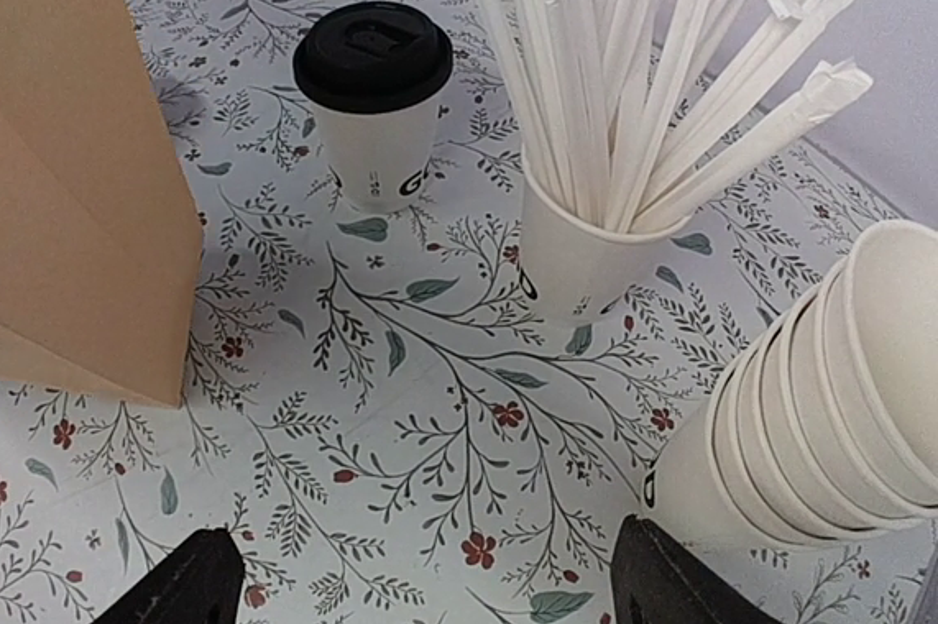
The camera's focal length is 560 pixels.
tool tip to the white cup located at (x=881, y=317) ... 5.4 inches
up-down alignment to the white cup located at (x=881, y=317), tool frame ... up by 1.0 inches
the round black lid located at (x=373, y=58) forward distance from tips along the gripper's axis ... 9.1 inches
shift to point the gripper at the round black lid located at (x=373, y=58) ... left by 0.9 inches, up by 2.8 inches
